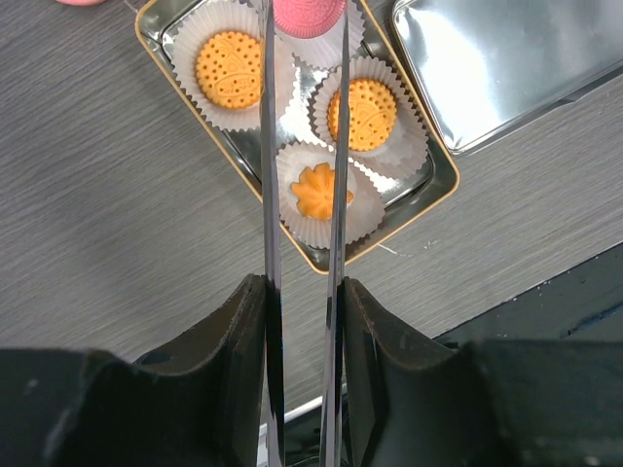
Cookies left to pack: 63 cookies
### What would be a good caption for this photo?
A gripper reaches over a metal tin of cookie-like pieces in white paper liners.

### Could you check if the pink cookie located at <307, 15> is closer to the camera than 0.07 m? Answer in JSON.
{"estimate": false}

### depth of the spot at pixel <279, 103>
In m, please. Roughly is fine. Answer in JSON.
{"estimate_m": 0.26}

### Find the depth of the gold tin located at <433, 199>. In m, please. Roughly is fine. Answer in JSON.
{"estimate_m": 0.26}

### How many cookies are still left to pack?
There are 63 cookies left to pack.

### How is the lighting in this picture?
Fairly bright, with some glare on metal

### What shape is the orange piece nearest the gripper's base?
It is shaped like a leaf or flower with a jagged, pointed outline.

